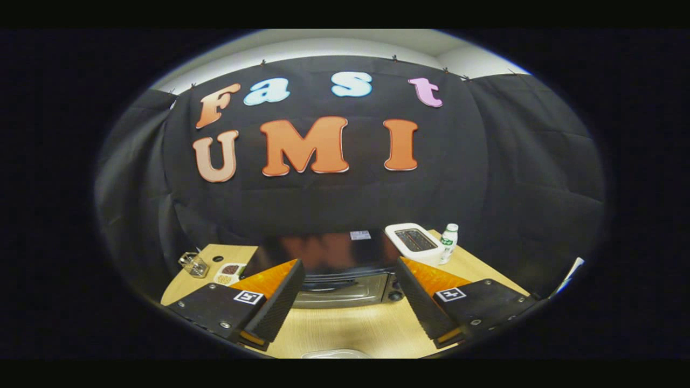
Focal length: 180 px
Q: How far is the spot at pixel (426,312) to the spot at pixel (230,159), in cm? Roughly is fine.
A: Around 91 cm.
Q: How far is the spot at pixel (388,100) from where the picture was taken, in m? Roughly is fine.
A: Around 0.68 m.
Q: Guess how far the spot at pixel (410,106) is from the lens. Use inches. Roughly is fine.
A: Around 27 in.
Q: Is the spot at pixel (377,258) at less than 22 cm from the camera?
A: No.
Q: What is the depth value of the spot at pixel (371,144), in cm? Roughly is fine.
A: Around 73 cm.
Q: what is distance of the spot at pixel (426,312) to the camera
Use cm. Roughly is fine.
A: Around 7 cm.
